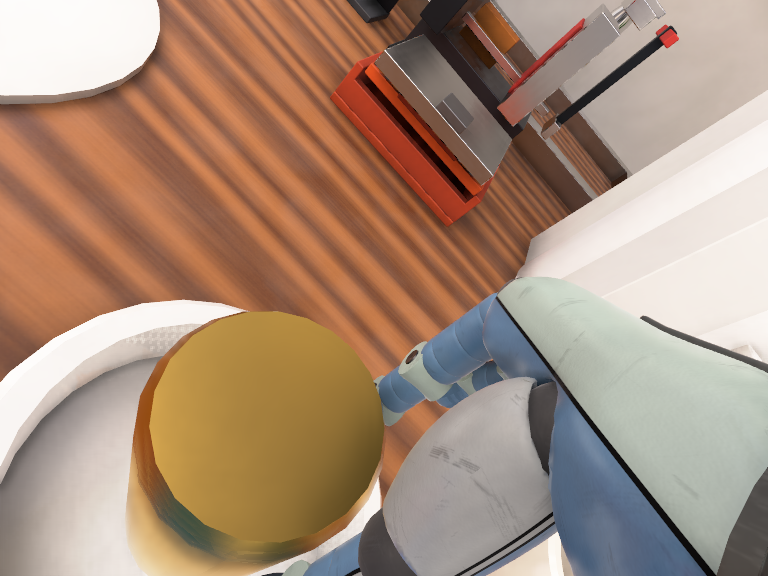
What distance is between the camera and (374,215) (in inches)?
20.07

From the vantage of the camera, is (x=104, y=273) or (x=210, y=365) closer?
(x=210, y=365)

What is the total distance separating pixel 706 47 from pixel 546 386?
1902 millimetres

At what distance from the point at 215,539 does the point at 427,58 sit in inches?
22.51

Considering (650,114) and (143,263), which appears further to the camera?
(650,114)

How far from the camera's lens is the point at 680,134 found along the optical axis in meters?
1.632

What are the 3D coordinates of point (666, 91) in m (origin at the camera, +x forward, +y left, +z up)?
(1.579, -0.976, 0.679)

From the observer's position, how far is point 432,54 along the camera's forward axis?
573 millimetres

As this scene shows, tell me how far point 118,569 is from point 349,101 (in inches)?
19.78

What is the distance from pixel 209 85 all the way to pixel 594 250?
1.525 feet

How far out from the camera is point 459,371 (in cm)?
13.0

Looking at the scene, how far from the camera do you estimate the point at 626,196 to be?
0.619 m

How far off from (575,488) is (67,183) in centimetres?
35.0

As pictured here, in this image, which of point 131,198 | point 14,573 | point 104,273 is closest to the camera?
point 14,573

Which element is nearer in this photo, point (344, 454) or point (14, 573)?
point (344, 454)

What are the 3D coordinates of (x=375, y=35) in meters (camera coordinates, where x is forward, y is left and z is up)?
(0.749, 0.014, 0.414)

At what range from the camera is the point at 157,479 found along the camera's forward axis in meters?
0.100

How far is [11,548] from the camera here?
196 mm

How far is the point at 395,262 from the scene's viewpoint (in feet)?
1.621

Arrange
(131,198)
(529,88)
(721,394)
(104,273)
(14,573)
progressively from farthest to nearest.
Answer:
1. (529,88)
2. (131,198)
3. (104,273)
4. (14,573)
5. (721,394)

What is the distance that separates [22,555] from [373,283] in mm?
319

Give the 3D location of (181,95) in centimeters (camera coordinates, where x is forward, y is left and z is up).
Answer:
(40.6, 18.0, 17.1)

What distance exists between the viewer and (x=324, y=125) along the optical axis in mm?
530
